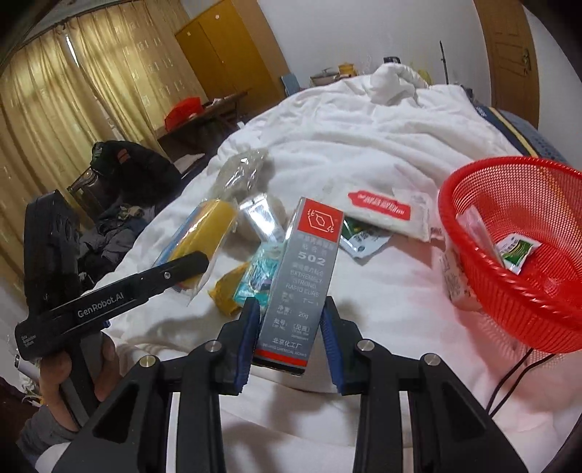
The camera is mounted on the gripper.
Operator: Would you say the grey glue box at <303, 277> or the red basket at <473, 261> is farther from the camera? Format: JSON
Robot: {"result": "red basket"}
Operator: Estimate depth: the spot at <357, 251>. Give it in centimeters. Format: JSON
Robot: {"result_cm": 21.8}
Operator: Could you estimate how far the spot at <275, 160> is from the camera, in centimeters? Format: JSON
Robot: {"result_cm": 37.9}
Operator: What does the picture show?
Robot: A black gripper holds a grey and red box over white fabric scattered with packets, beside a red basket in a room.
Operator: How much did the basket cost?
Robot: The photo doesn't show a price for the basket, so I can't tell.
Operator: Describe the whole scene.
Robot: A black gripper holds a grey box with red ends above a bed or similar surface covered in rumpled white fabric, where several packets and other items lie. A red basket with a few things inside is on the right, and a hand holds a black device on the left. Behind are yellowish curtains, wooden furniture or doors, and a dark pile of what looks like clothing or bags.
